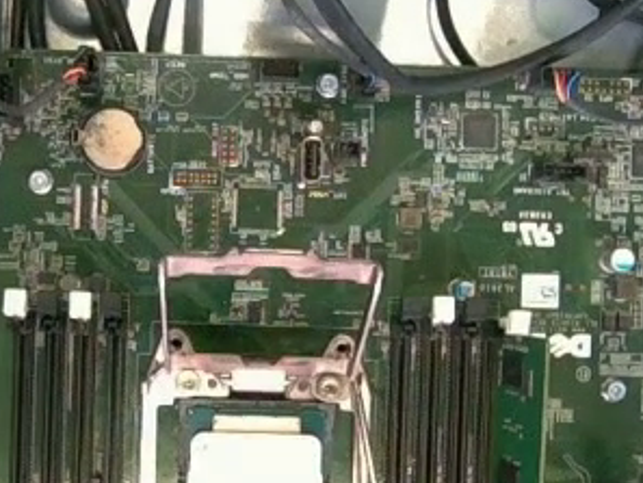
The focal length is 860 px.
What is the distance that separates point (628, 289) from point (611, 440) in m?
0.052

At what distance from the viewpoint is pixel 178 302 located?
0.282m

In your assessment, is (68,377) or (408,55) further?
(408,55)

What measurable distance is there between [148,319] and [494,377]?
0.115m

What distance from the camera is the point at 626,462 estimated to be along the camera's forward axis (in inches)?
11.76

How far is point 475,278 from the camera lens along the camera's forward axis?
29.5 centimetres

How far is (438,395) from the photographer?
0.289 metres

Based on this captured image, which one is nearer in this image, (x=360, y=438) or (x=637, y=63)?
(x=360, y=438)

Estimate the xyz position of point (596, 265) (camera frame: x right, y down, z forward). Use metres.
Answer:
(0.092, 0.008, 0.300)

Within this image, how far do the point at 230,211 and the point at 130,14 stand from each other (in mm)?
81

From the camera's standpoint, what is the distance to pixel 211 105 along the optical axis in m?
0.287

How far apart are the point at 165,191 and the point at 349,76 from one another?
73mm

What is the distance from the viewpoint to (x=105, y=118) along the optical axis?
10.88 inches

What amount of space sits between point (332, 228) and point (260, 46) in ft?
0.229

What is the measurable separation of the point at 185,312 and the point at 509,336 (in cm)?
10.5

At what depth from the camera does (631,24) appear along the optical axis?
318mm

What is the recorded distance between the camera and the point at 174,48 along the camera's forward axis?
0.301 meters

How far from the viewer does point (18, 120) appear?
0.279 meters

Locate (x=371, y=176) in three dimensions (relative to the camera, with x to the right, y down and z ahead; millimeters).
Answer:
(16, -22, 292)

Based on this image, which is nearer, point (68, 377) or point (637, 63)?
point (68, 377)

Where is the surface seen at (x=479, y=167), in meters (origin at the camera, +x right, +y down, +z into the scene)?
(0.052, -0.025, 0.297)
